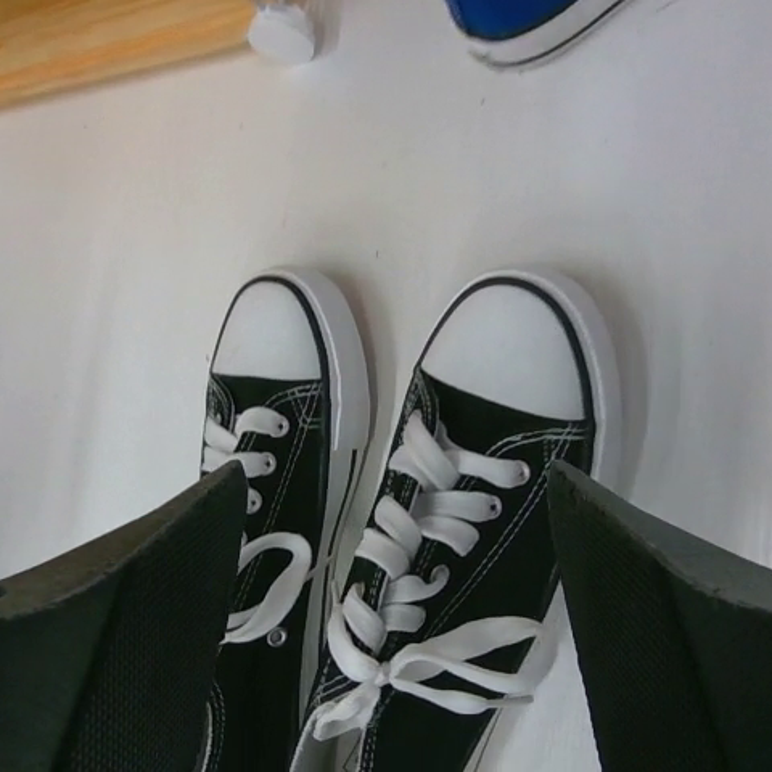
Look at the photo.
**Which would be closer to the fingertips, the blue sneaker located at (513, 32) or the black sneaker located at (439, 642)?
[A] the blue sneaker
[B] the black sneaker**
B

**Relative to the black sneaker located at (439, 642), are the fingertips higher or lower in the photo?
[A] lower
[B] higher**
B

